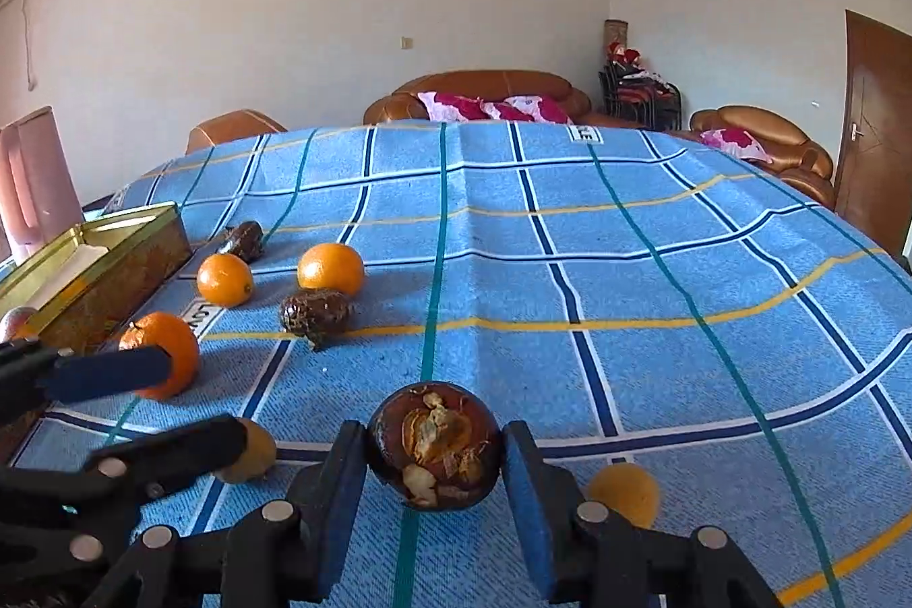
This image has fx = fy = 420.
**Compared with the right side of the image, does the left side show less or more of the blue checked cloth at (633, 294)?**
less

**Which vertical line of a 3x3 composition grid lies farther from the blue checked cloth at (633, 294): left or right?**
left

